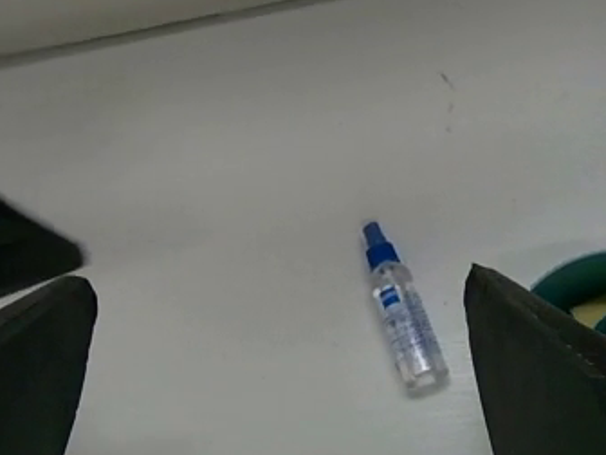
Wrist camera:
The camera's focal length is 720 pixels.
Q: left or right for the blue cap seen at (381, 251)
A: right
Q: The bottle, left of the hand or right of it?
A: right
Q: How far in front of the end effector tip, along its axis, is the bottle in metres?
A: 0.177 m
